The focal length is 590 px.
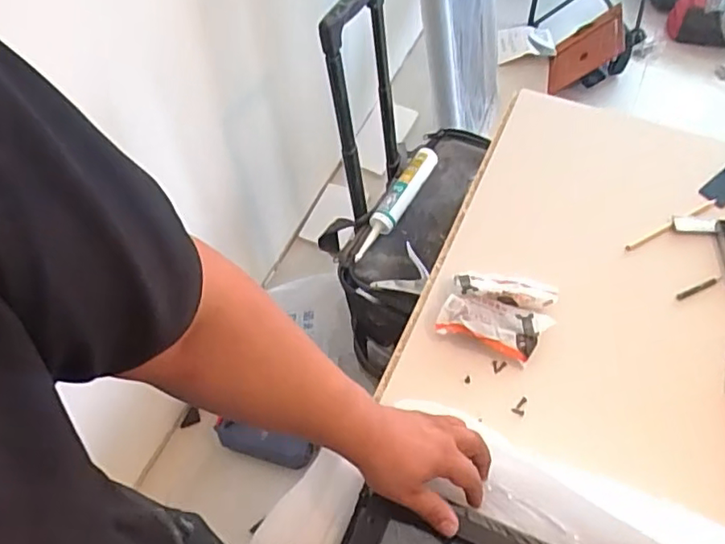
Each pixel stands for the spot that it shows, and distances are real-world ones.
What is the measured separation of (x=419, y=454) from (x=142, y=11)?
0.887 m

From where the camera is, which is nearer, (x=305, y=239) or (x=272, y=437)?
(x=272, y=437)

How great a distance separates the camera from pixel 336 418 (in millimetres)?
485

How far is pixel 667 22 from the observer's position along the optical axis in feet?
8.100

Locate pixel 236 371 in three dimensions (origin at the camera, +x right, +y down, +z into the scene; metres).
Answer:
(-0.087, 0.069, 0.409)

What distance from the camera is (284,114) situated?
1.484 m

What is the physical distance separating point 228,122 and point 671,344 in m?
1.050

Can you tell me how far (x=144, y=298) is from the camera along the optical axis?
0.940 feet

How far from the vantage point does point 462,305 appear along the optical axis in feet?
2.396

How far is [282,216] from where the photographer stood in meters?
1.728

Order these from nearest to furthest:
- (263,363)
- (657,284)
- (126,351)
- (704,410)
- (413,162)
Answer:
(126,351), (263,363), (704,410), (657,284), (413,162)

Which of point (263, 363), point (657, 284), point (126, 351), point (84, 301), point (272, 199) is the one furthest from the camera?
point (272, 199)

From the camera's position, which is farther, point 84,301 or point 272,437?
point 272,437

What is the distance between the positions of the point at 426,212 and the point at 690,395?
710 millimetres

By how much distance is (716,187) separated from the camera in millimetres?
890

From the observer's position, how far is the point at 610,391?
693 mm

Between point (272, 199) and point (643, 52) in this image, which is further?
point (643, 52)

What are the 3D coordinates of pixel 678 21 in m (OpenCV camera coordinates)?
(1.330, -1.054, 2.457)

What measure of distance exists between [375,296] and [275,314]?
748 mm

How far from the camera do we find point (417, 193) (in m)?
1.303

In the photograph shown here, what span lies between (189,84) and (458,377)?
872 mm

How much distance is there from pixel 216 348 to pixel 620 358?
1.719 feet

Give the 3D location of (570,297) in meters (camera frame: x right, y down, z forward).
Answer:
(0.268, 0.033, 0.758)
